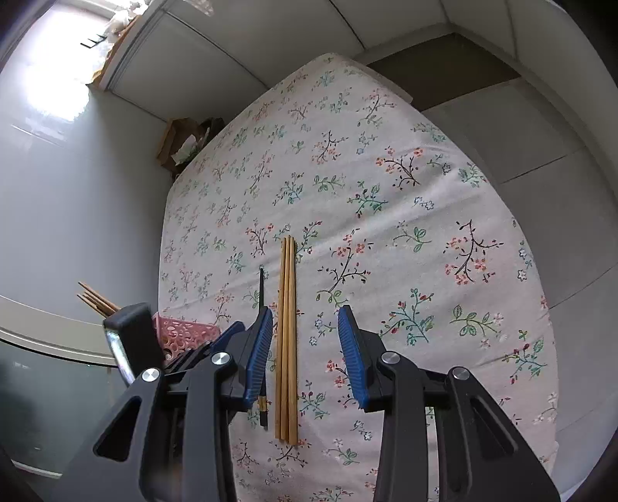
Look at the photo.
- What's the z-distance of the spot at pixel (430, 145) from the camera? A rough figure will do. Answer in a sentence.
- It's about 20 centimetres away.
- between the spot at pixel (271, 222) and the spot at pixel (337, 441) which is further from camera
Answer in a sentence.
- It's the spot at pixel (271, 222).
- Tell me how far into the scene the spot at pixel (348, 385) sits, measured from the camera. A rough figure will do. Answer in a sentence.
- Its depth is about 19 centimetres.
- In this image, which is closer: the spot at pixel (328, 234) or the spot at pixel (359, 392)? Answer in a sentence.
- The spot at pixel (359, 392) is closer.
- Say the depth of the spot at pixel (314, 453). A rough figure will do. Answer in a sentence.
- The depth is 19 centimetres.
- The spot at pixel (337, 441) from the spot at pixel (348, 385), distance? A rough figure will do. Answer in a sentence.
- It's about 6 centimetres.
